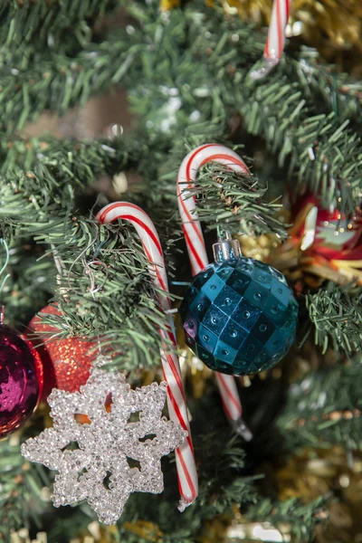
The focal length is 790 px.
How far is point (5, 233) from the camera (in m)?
0.39
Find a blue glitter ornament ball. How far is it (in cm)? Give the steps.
Position in the image: (240, 316)
Opposite edges: (214, 264), (264, 369)
Size in the image = sqrt((264 - 214)^2 + (369 - 264)^2) = 116 px
Actual size: about 5.5 cm
Depth = focal length * actual size / size in the image = 790 * 5.5 / 116 = 37.5 cm
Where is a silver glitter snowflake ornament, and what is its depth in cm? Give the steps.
Position in the image: (105, 443)
Opposite edges: (52, 494), (165, 391)
Size in the image = sqrt((165 - 52)^2 + (494 - 391)^2) = 153 px
Actual size: about 7.2 cm
Depth = focal length * actual size / size in the image = 790 * 7.2 / 153 = 37.2 cm
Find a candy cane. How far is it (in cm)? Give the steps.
Position in the image: (169, 335)
Opposite edges: (131, 204), (194, 498)
Size in the image = sqrt((194 - 131)^2 + (498 - 204)^2) = 301 px
Actual size: about 14.6 cm
Depth = focal length * actual size / size in the image = 790 * 14.6 / 301 = 38.3 cm
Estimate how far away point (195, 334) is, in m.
0.38
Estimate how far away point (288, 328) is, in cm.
37.8
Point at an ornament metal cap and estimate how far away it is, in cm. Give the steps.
Position in the image: (226, 249)
Opposite edges: (224, 261), (228, 232)
Size in the image = sqrt((228 - 224)^2 + (261 - 232)^2) = 29 px
Actual size: about 1.5 cm
Depth = focal length * actual size / size in the image = 790 * 1.5 / 29 = 40.9 cm
